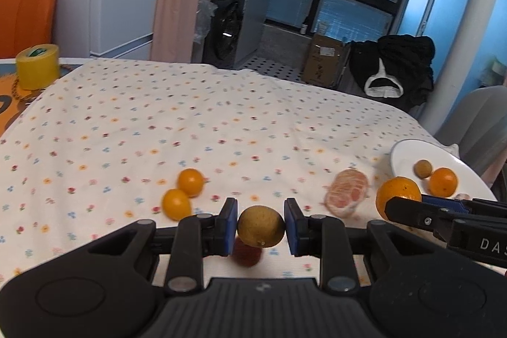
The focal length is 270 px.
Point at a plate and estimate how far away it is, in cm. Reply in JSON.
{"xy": [406, 154], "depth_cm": 34.0}
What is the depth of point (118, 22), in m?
0.809
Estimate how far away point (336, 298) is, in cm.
5.4
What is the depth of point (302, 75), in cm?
252.1
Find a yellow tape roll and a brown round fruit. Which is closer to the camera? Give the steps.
Yellow tape roll: at (38, 68), depth: about 29.8 cm
Brown round fruit: at (260, 226), depth: about 13.4 cm
Comparison: 13.4 < 29.8
Closer to the camera: brown round fruit
